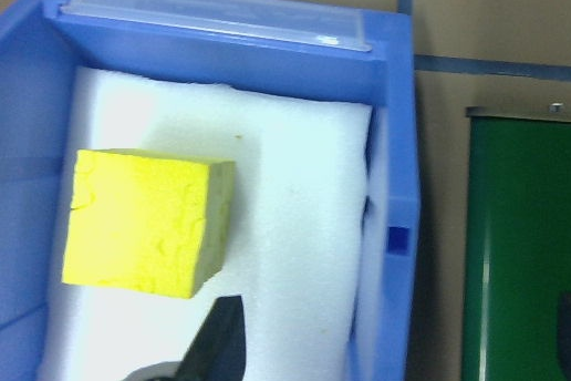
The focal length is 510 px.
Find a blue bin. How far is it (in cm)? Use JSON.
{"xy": [263, 44], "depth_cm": 26.2}
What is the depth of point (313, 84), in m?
0.29
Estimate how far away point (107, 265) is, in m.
0.23
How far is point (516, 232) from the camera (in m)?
0.26
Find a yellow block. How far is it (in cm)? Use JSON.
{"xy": [148, 218], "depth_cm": 23.0}
